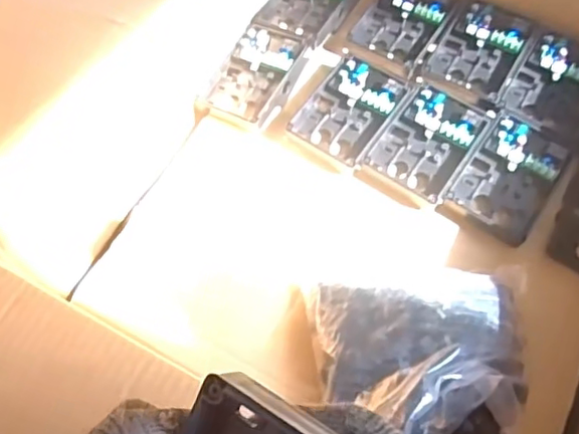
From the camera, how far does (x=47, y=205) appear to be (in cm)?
53.3

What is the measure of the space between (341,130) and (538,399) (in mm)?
315

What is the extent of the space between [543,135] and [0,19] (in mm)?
554

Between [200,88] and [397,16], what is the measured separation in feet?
0.791

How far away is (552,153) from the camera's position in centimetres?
62.1

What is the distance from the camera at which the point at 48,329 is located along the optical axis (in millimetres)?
398

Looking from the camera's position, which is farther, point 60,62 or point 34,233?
point 60,62

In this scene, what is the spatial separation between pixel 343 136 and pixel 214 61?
0.541 ft

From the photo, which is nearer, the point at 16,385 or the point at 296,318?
the point at 16,385

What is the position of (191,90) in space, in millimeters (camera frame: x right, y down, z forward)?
(-105, -135, 644)

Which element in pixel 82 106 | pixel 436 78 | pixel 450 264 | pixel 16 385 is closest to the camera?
pixel 16 385

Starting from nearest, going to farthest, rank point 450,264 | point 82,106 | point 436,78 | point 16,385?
point 16,385, point 82,106, point 450,264, point 436,78

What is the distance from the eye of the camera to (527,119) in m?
0.638

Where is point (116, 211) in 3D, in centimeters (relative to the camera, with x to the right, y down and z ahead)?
(-17.8, -0.6, 61.4)

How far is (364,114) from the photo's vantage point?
0.651 m

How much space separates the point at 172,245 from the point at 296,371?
0.180 m

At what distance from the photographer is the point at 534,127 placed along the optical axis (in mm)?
631

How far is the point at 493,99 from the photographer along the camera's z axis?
2.121ft

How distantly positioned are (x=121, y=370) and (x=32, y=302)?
77mm

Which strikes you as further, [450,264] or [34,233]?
[450,264]

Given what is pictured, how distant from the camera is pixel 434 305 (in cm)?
52.7

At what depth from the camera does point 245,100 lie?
2.194 ft

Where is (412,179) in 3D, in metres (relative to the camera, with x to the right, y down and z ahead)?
(0.126, -0.039, 0.630)
